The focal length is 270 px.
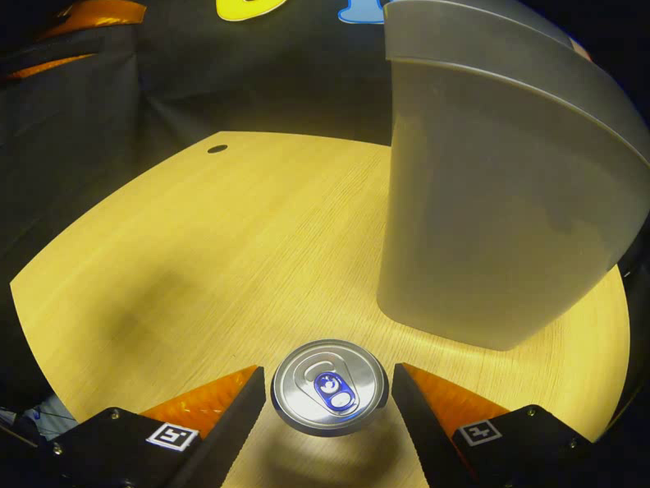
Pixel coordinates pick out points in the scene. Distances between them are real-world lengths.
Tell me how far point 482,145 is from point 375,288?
204 mm

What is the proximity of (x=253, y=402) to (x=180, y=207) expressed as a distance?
1.298 feet

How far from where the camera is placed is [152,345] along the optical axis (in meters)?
0.223

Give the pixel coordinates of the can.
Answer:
(330, 386)

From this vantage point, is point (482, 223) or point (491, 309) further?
point (491, 309)

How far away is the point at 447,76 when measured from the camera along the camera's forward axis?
87mm

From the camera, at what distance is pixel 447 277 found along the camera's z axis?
170 millimetres

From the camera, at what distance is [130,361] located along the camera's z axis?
0.205m

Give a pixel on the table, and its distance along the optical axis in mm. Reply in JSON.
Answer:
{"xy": [203, 263], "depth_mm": 308}

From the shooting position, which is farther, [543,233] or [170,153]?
[170,153]

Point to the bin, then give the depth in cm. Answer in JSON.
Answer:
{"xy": [507, 205], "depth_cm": 11.5}

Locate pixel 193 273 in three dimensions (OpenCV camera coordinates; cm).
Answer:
(-16.4, 3.9, 29.7)

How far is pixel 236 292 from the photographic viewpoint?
27.5 centimetres

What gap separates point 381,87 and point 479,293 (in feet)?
1.637

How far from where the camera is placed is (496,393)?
0.171 meters

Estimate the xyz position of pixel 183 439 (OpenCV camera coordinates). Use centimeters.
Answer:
(-5.1, 7.5, 5.6)

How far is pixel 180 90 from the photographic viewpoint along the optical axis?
1.909ft

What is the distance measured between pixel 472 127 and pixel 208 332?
0.945 feet

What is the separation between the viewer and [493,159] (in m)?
0.103

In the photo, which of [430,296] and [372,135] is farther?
[372,135]
